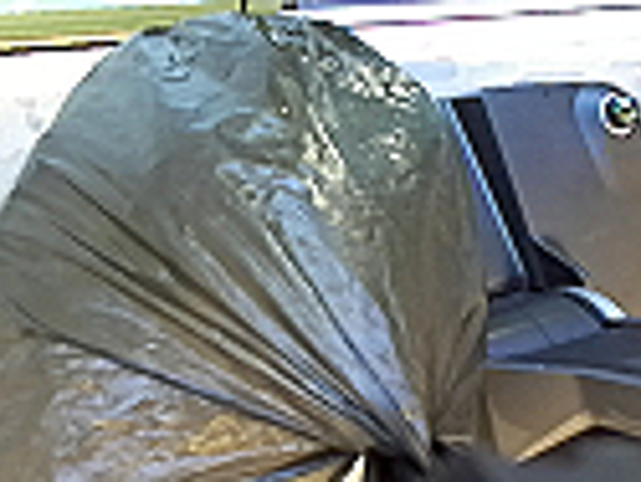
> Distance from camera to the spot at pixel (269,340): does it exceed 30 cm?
No
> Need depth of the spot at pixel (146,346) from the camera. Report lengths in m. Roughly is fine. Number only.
0.13
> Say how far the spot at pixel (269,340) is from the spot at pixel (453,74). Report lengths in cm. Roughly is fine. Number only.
88
